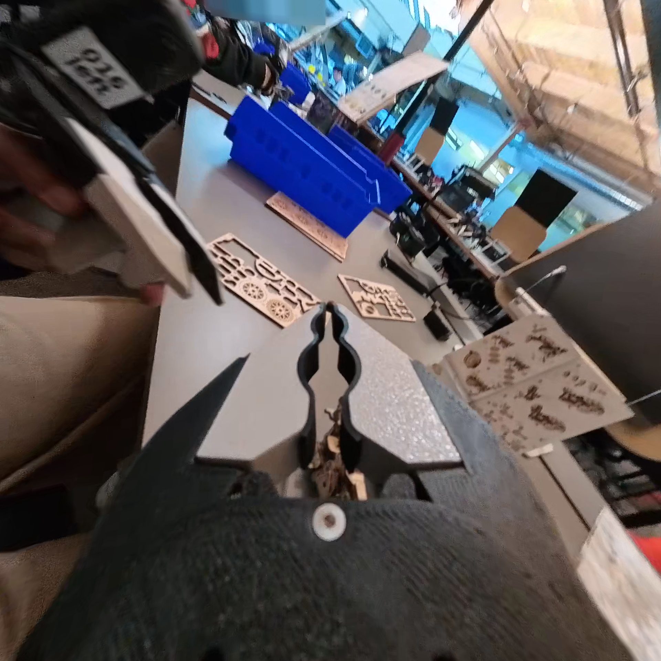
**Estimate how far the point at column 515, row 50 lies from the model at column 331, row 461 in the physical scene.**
296.4 in

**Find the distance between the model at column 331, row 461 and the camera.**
7.8 in

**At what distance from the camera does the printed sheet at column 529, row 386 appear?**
16.2 in

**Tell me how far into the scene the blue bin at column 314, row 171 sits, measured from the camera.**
19.8 in

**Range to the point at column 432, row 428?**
2.8 in

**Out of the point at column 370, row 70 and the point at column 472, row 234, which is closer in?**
the point at column 472, row 234

